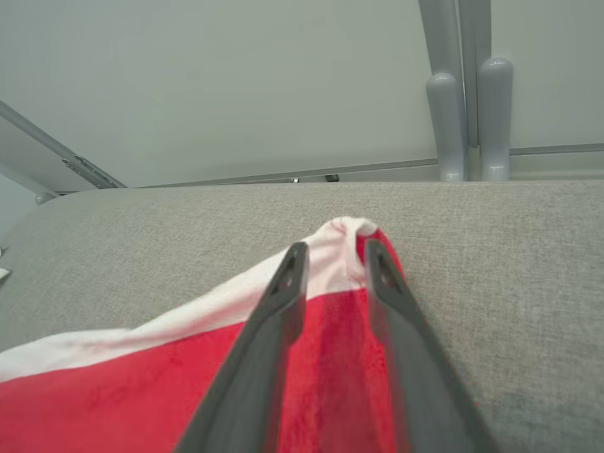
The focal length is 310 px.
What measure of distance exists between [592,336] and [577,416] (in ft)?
0.084

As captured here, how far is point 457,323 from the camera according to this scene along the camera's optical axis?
0.369ft

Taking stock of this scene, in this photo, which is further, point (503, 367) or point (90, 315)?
point (90, 315)

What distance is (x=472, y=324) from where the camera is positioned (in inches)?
4.34

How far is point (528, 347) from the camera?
0.321ft

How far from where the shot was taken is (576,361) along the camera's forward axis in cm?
8.9

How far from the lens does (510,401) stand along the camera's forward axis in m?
0.092

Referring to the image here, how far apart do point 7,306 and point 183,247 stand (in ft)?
0.676

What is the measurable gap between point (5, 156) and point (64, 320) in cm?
74.9

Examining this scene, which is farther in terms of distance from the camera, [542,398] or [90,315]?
[90,315]

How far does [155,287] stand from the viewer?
0.681 feet

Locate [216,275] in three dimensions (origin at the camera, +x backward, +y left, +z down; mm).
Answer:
(-190, 51, 30)

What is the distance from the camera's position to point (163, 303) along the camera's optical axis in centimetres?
19.4

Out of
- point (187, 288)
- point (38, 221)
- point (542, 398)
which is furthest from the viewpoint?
point (38, 221)

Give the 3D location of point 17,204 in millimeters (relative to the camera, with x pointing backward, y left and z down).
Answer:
(-742, 658, -52)

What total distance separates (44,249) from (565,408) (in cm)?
42.7

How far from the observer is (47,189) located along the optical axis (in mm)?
791

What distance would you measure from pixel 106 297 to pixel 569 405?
0.847ft

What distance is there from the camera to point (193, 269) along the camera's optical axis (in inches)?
8.03

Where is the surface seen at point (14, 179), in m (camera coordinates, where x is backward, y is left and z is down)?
(-0.741, 0.665, -0.109)

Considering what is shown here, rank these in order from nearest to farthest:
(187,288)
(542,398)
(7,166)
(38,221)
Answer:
(542,398)
(187,288)
(38,221)
(7,166)
